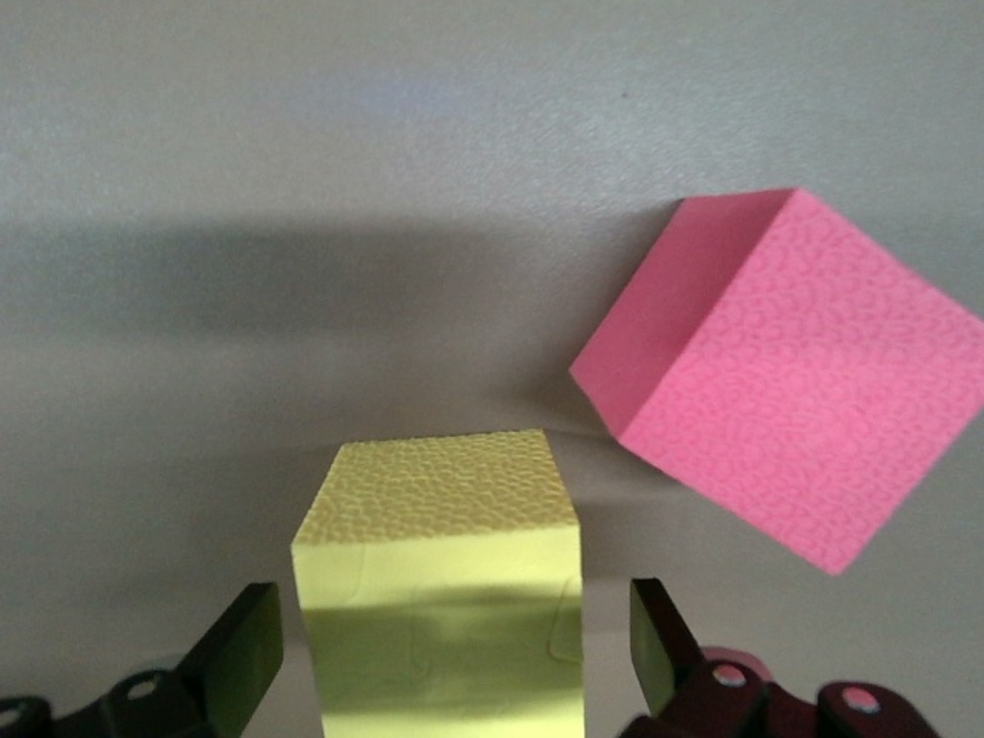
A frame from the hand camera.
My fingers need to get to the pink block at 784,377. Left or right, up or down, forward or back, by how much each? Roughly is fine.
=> right: 3 inches, up: 3 inches, back: 2 inches
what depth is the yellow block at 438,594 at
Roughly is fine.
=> approx. 5 inches
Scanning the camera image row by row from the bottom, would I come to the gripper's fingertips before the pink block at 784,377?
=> yes
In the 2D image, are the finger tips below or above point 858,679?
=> above
